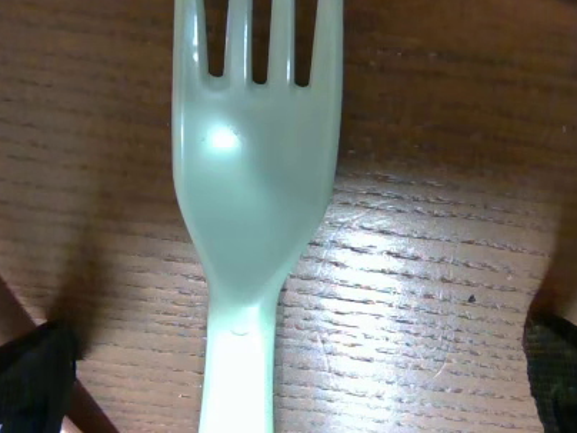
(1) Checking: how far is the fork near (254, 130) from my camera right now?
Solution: 71mm
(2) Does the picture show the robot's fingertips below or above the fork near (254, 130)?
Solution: Below
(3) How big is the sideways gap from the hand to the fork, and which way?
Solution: 8mm left
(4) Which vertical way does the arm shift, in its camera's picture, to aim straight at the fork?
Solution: Up
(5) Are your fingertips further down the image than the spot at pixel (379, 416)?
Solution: No
